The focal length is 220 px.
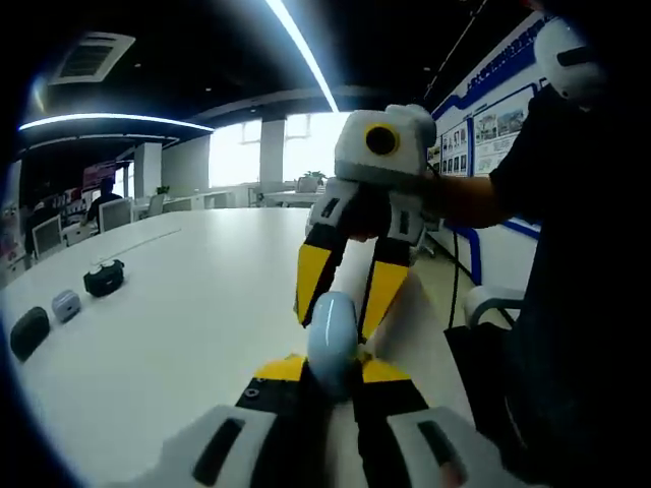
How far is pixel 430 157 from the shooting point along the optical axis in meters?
3.502

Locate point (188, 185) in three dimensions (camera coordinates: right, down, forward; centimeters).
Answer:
(-406.2, -206.3, 490.1)

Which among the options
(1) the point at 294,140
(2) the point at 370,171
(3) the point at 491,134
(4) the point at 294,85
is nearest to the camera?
(2) the point at 370,171

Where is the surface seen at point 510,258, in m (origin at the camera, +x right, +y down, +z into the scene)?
(1.517, 0.009, 1.343)

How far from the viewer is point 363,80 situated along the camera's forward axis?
275.8 cm

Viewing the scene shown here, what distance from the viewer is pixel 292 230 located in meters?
0.475

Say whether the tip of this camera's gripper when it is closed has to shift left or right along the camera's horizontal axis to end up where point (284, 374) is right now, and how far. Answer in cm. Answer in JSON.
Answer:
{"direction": "left", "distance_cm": 1.8}

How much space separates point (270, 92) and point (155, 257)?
172.35 inches

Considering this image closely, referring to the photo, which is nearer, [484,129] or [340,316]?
[340,316]

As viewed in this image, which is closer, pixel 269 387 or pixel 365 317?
pixel 269 387

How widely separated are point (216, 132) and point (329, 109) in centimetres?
312.9

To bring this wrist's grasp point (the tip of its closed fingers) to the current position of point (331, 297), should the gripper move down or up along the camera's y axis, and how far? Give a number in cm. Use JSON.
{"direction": "up", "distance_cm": 3.0}

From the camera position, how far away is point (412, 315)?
175 mm

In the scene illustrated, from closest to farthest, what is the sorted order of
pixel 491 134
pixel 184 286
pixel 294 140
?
1. pixel 184 286
2. pixel 491 134
3. pixel 294 140

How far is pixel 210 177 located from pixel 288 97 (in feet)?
9.892

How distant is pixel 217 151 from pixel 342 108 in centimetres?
342.4

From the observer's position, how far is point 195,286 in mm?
207

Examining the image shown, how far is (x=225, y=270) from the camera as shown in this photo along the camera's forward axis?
0.253 metres

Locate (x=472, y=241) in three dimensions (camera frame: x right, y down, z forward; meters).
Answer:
(1.589, -0.182, 2.022)

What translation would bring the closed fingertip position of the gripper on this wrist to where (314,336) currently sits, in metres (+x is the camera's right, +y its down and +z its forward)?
(-0.005, -0.015, -0.032)

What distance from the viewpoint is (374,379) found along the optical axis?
0.079 metres

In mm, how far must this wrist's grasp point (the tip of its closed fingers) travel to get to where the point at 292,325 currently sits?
45

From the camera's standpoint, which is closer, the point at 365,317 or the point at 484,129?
the point at 365,317

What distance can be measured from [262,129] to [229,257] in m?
5.387

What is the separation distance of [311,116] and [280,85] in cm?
139.2

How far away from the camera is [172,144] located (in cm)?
457.9

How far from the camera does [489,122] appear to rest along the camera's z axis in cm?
137.5
